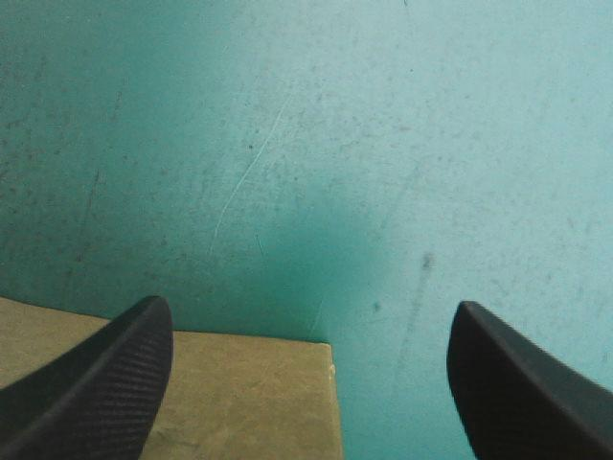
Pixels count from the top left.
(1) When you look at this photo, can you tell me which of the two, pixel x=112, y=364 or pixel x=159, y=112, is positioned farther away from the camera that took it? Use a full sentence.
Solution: Out of pixel x=112, y=364 and pixel x=159, y=112, the one further from the camera is pixel x=159, y=112.
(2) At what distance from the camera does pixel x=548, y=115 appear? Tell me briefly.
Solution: The camera's distance to pixel x=548, y=115 comes out to 264mm.
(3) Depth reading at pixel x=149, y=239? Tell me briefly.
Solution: Pixel x=149, y=239 appears at a camera distance of 270mm.
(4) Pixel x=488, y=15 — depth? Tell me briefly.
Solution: Looking through the camera, pixel x=488, y=15 is about 263mm away.
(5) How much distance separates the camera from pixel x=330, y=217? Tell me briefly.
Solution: Pixel x=330, y=217 sits 268mm from the camera.
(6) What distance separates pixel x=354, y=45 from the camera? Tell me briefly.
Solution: The camera's distance to pixel x=354, y=45 comes out to 264mm.
